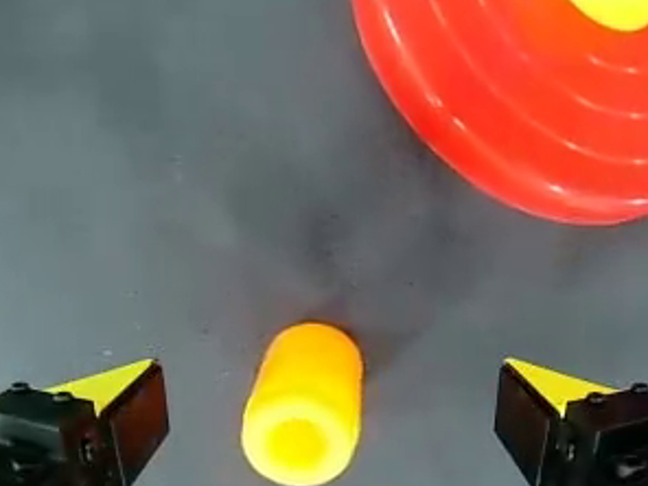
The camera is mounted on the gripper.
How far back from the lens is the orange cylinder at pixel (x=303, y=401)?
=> Approx. 9.8 centimeters
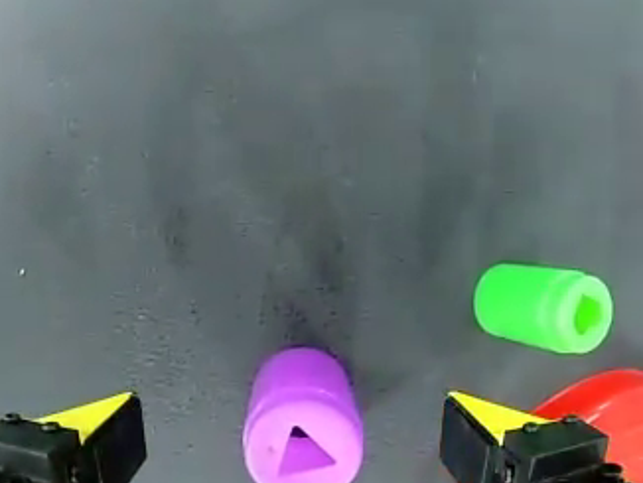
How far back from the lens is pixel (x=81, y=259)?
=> Approx. 14.2 centimeters
